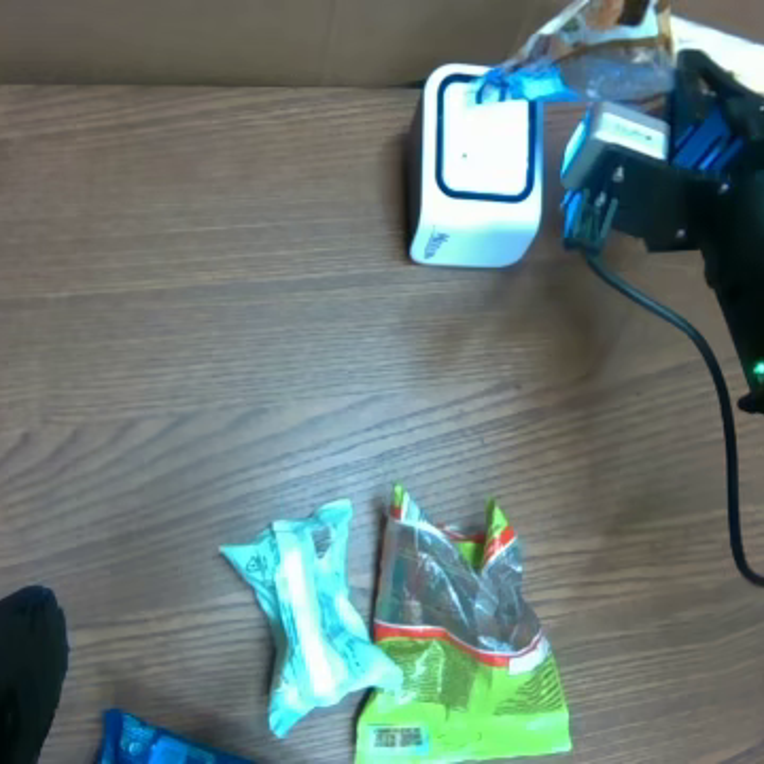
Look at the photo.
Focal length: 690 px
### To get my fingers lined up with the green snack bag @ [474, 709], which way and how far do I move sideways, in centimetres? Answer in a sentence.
Lining my fingers up with the green snack bag @ [474, 709] takes a sideways move of 3.4 centimetres to the right.

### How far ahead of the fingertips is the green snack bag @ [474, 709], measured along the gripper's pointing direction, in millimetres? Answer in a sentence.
Along where the gripper points, the separation between its tips and the green snack bag @ [474, 709] is 224 millimetres.

